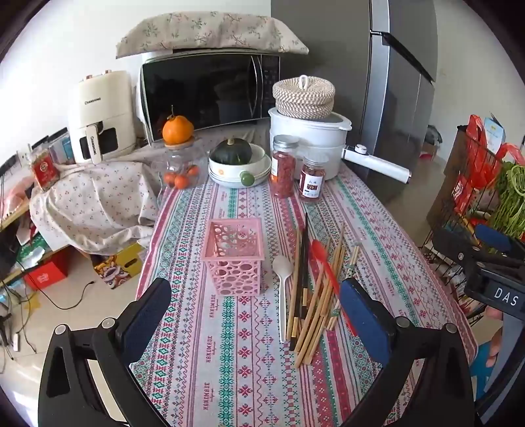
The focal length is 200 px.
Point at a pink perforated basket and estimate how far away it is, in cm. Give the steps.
Position in the image: (238, 245)
Edge pixels: (231, 218), (233, 295)
Apparent size = √((233 - 231)² + (295 - 218)²) = 77 px
Actual size ≈ 11.7 cm
Distance from the camera = focal length × actual size / apparent size = 200 × 11.7 / 77 = 30.4 cm
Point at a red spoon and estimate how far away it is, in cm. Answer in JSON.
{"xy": [318, 249], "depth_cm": 35.0}
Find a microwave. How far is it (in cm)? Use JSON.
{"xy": [208, 86], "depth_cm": 48.8}
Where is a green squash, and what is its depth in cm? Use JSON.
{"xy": [234, 150], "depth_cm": 47.8}
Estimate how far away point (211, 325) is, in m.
0.26
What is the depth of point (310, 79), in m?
0.43
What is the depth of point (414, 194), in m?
1.14
